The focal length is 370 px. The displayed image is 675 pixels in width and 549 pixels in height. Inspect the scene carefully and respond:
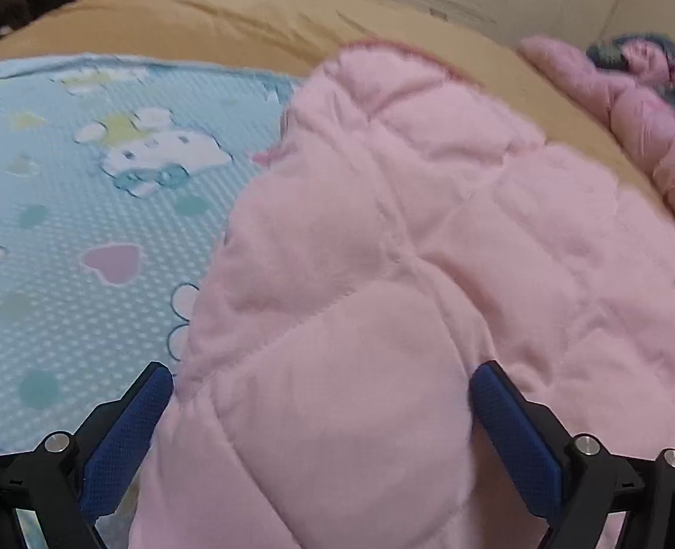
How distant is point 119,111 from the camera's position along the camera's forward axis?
9.74 inches

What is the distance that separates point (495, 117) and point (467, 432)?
17.7 centimetres

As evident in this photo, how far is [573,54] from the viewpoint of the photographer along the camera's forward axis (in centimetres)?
98.1

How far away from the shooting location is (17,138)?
196 mm

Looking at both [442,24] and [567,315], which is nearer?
[567,315]

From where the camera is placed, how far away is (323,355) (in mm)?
104

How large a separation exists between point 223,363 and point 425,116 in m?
0.156

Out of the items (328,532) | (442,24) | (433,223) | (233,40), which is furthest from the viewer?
(442,24)

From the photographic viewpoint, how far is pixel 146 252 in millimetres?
182

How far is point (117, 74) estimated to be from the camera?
28.1 cm

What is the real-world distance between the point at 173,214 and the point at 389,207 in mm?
134

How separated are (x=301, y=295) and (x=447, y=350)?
1.97 inches

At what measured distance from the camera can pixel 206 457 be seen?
0.086 m

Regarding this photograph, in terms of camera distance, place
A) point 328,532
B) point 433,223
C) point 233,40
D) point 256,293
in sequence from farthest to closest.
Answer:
1. point 233,40
2. point 433,223
3. point 256,293
4. point 328,532

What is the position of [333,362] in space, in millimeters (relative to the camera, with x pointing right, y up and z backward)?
(-1, -25, -103)

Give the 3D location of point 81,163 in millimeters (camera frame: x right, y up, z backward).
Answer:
(-180, 79, -204)

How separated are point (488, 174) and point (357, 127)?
0.070 m

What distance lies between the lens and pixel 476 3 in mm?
1753

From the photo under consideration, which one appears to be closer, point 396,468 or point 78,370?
point 396,468

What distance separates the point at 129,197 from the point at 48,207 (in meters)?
0.057

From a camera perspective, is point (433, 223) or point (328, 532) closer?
point (328, 532)

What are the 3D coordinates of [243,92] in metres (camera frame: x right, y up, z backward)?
(-0.087, 0.171, -0.306)

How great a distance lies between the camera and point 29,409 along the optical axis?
0.110 m
